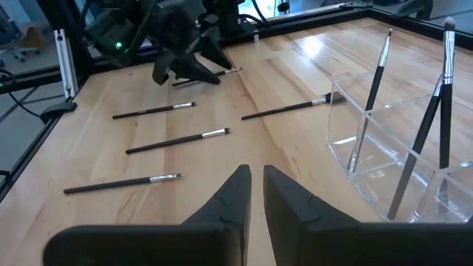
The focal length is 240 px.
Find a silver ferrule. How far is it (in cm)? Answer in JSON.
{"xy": [448, 34], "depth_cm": 18.3}
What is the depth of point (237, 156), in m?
0.29
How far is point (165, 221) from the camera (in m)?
0.23
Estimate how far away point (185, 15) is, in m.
0.36
